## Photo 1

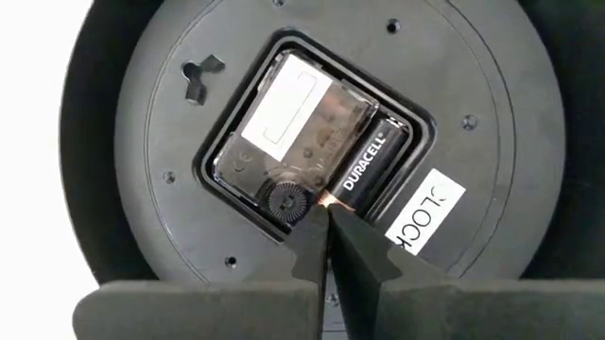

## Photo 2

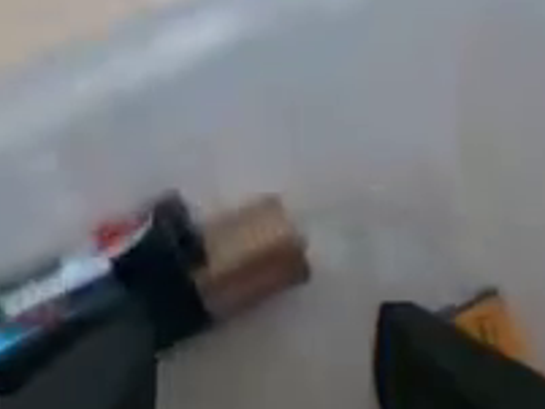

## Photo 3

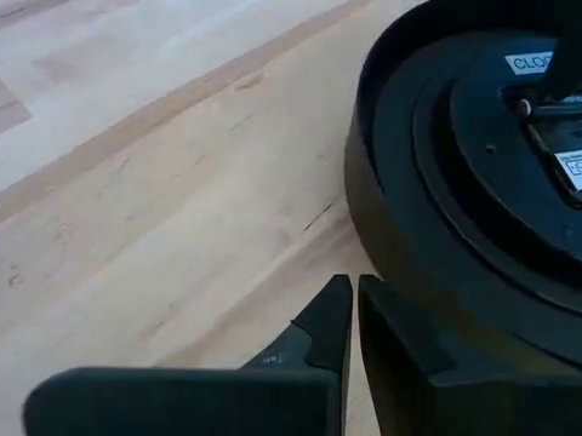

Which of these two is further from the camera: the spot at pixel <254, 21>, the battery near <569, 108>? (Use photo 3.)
spot at pixel <254, 21>
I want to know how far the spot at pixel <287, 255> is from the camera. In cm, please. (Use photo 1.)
6.8
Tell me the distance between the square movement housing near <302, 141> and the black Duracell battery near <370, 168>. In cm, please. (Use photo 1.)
2.6
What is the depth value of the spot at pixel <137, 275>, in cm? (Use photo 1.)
12.0
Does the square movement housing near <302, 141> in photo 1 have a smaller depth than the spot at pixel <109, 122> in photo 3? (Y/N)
Y
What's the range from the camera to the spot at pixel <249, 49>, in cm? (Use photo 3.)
22.9
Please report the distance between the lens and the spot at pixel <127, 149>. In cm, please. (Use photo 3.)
19.0
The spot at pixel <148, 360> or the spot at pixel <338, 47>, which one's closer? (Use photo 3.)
spot at pixel <148, 360>
